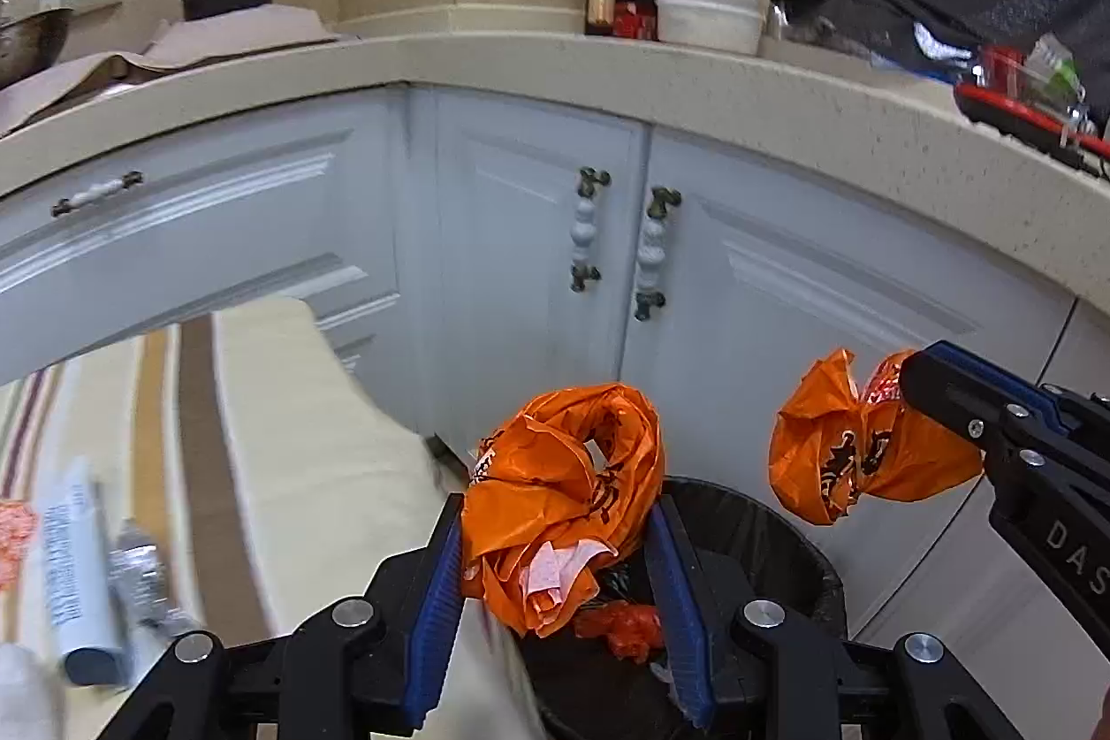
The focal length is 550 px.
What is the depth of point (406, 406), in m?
0.927
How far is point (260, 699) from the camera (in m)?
0.061
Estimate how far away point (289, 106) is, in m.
0.535
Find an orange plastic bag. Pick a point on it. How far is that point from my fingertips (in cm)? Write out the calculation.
Where the fingertips would meet: at (561, 518), depth ≈ 13.1 cm
Orange plastic bag: at (543, 522), depth ≈ 10.3 cm
Forward = object depth − fingertip depth = 10.3 − 13.1 = -2.8 cm
Right of the fingertips ≈ -0.4 cm
Down from the fingertips ≈ -0.7 cm
Straight-line distance = √(forward² + right² + down²) = √((-2.8)² + (-0.4)² + (-0.7)²) = 2.9 cm
